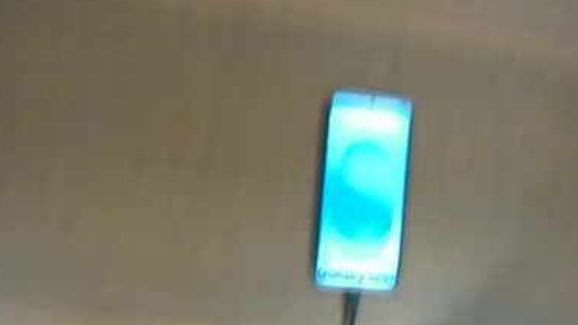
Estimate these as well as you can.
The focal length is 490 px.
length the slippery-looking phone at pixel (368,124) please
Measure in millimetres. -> 172mm
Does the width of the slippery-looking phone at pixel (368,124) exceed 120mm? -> no
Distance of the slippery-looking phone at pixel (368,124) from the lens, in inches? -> 16.8in
